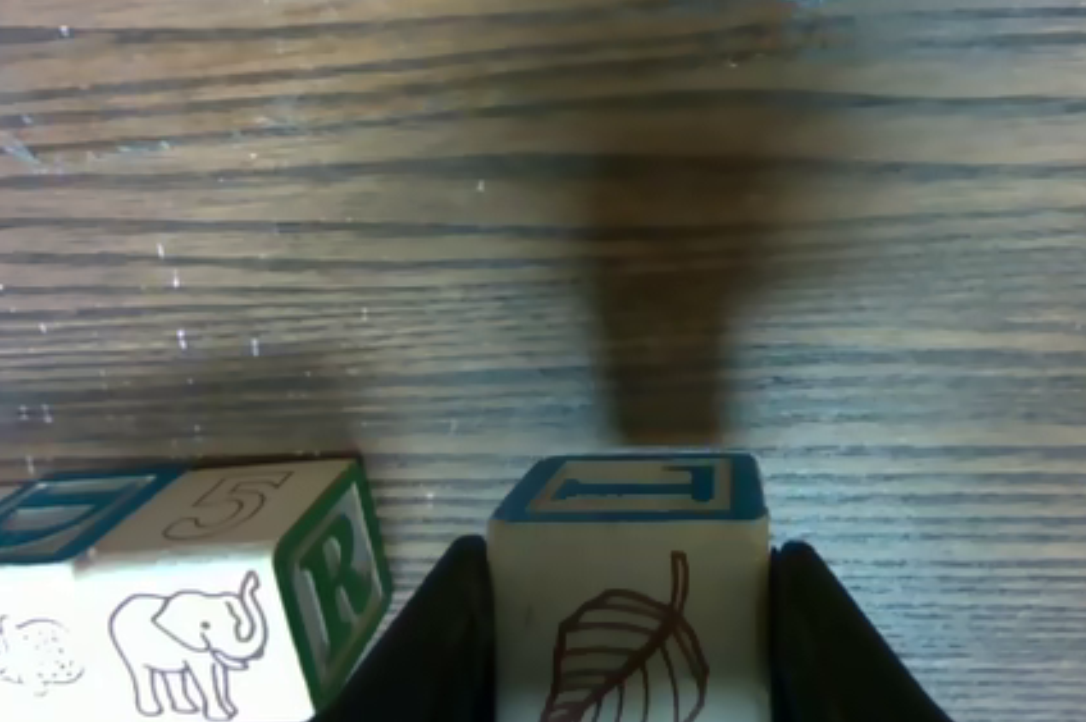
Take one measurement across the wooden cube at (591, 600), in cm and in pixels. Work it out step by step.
Actual size ≈ 2.7 cm
Opposite edges: (496, 602), (765, 598)
Apparent size = √((765 − 496)² + (602 − 598)²) = 269 px
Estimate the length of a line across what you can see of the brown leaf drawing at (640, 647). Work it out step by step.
Actual size ≈ 1.5 cm
Opposite edges: (557, 647), (700, 647)
Apparent size = 700 − 557 = 143 px
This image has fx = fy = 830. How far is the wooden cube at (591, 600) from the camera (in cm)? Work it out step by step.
Distance = focal length × actual size ÷ apparent size = 830 × 2.7 ÷ 269 = 8.3 cm
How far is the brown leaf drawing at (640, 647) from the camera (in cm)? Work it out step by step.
Distance = focal length × actual size ÷ apparent size = 830 × 1.5 ÷ 143 = 8.7 cm
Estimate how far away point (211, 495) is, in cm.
13.3
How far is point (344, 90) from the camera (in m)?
0.126
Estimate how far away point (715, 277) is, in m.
0.129
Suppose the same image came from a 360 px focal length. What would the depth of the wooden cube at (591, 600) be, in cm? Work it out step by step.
Distance = focal length × actual size ÷ apparent size = 360 × 2.7 ÷ 269 = 3.6 cm
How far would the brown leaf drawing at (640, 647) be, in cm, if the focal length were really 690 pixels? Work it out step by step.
Distance = focal length × actual size ÷ apparent size = 690 × 1.5 ÷ 143 = 7.2 cm
